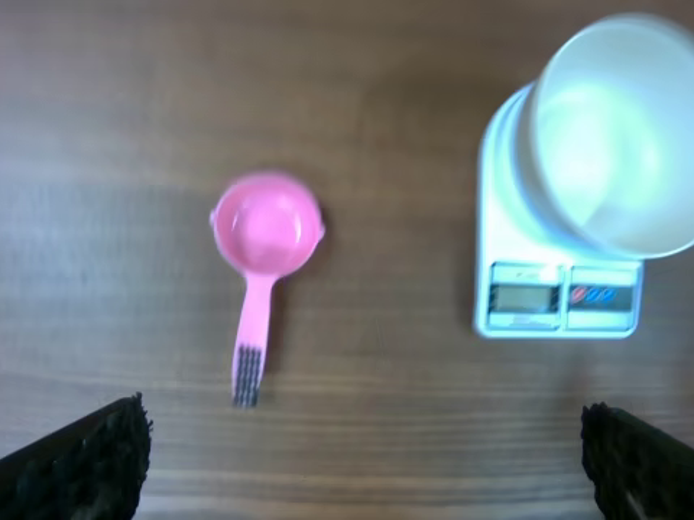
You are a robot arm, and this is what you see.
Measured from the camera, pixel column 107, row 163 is 13.8 inches away.
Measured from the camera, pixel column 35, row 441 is 13.5 inches away.
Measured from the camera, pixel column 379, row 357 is 14.7 inches away.
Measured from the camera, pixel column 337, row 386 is 14.5 inches away.
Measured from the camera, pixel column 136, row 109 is 14.1 inches away.
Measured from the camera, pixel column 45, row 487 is 2.8 inches away.
